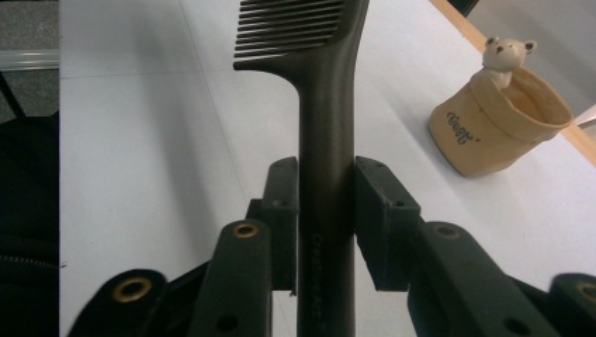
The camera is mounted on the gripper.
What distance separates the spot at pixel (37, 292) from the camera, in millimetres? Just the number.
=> 158
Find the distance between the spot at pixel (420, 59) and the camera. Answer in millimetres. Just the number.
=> 386
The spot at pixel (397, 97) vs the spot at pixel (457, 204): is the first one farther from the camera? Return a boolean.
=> true
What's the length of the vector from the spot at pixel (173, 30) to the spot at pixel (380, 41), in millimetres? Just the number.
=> 244
